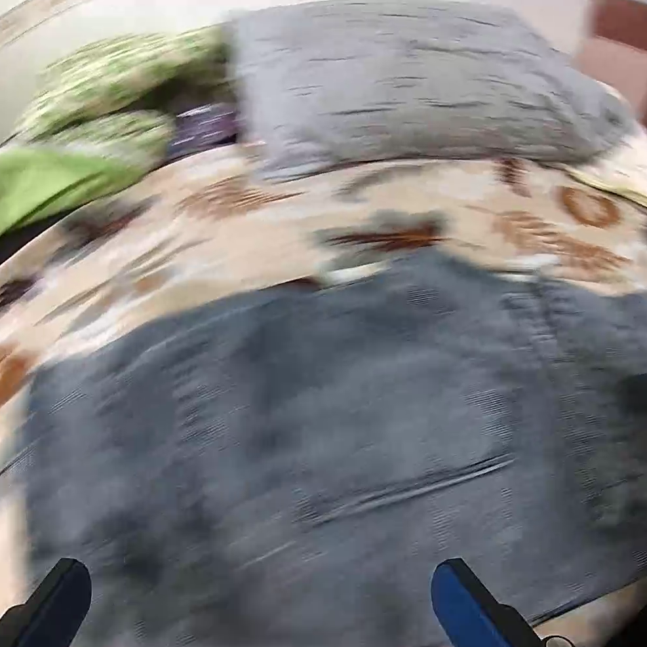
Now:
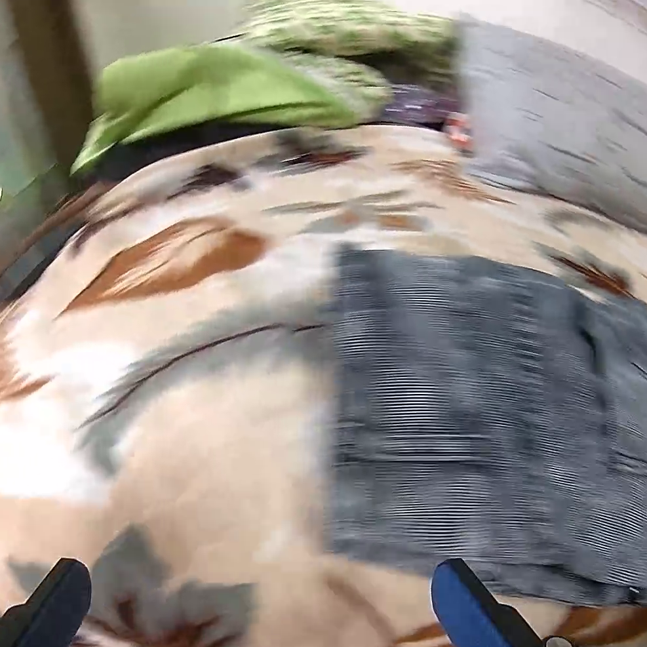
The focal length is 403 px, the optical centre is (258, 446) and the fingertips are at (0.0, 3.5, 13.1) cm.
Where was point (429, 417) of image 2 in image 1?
[83, 532]
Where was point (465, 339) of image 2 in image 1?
[115, 436]
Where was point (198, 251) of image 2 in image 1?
out of view
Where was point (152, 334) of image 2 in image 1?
out of view
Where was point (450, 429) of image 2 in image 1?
[102, 538]
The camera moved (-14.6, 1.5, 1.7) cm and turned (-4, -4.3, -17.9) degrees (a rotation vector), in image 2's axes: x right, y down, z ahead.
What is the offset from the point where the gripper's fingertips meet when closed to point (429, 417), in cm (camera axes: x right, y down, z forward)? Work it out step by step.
Match in image 1: (83, 532)
Lens distortion: too large to triangulate
Depth by eye ≈ 16.0 cm
Right of the camera ≈ 7.2 cm
Down from the camera ≈ -1.2 cm
From the fingertips = (right, down, depth) − fingertips = (7.2, -1.2, 16.0) − (0.0, 3.5, 13.1) = (7.2, -4.7, 2.9) cm
If I closed now, would that point be between the fingertips? no
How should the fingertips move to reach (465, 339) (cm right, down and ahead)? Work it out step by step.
Match in image 1: (115, 436)
Lens distortion: too large to triangulate
Depth by eye ≈ 17.0 cm
Right of the camera ≈ 9.9 cm
Down from the camera ≈ -5.1 cm
From the fingertips = (right, down, depth) − fingertips = (9.9, -5.1, 17.0) − (0.0, 3.5, 13.1) = (9.9, -8.6, 3.9) cm
If I closed now, would that point be between the fingertips? no
